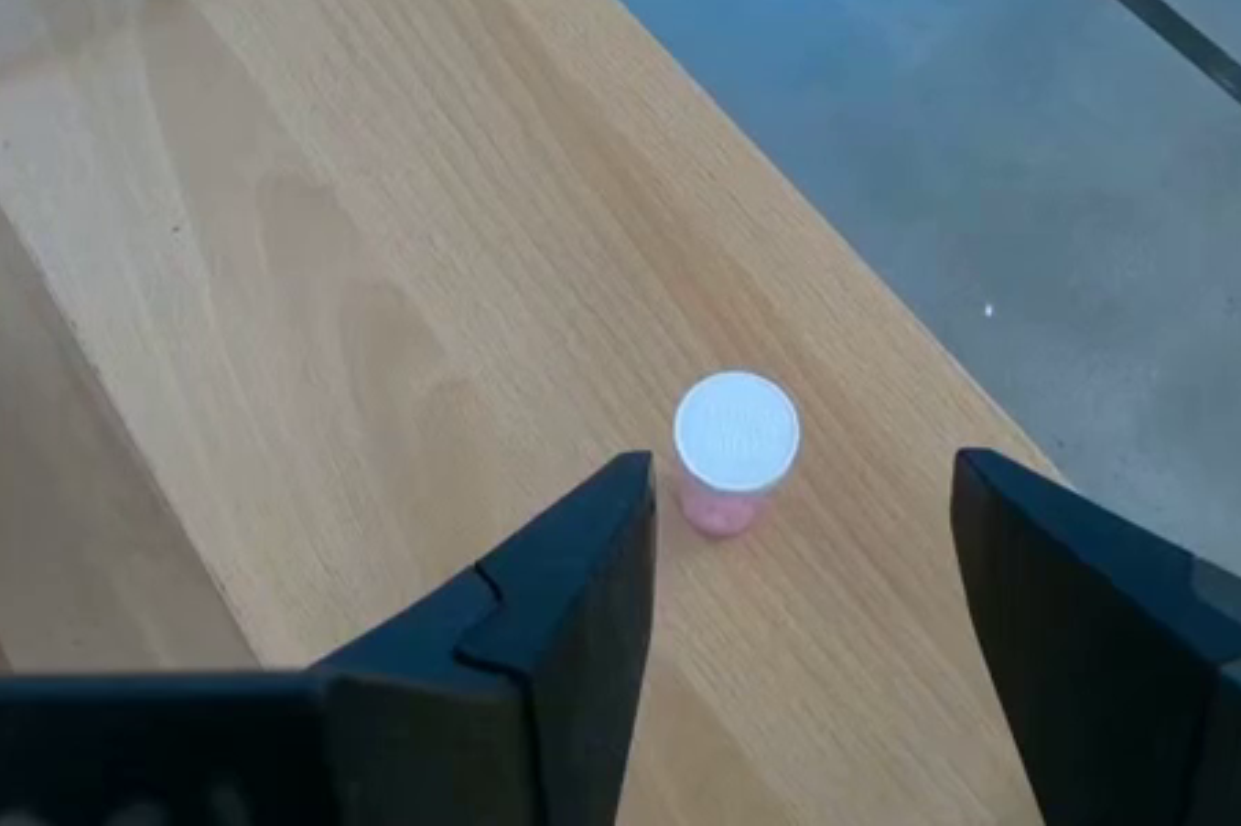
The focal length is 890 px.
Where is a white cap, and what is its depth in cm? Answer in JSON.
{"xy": [737, 429], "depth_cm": 18.5}
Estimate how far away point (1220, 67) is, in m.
1.61
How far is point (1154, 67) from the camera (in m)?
1.60
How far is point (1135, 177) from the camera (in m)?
1.50
